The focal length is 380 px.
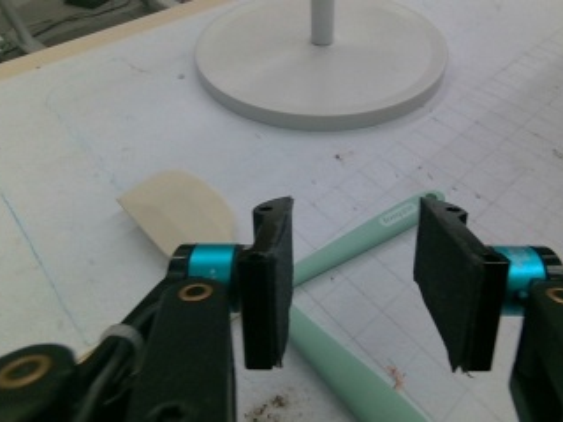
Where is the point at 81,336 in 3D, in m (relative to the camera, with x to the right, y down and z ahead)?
(-0.089, 0.057, 0.179)

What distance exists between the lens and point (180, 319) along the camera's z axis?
64 mm

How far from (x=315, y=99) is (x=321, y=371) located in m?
0.182

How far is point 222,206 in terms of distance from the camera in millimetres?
202

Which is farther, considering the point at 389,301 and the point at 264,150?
the point at 264,150

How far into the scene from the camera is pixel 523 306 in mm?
72

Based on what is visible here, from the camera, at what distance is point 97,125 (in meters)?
0.278

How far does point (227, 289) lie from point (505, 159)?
0.740ft

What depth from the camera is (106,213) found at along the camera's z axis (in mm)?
225

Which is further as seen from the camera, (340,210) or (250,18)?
(250,18)

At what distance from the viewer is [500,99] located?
0.272m

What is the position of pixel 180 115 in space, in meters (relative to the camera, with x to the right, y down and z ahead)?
(-0.072, -0.069, 0.279)

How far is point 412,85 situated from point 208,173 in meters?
0.160

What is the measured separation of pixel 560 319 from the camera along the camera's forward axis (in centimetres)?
5.8

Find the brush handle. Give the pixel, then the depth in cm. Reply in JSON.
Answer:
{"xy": [386, 218], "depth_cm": 20.0}

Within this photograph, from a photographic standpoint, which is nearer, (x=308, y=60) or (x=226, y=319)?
(x=226, y=319)

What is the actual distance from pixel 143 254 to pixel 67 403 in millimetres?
160

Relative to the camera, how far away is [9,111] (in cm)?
29.5
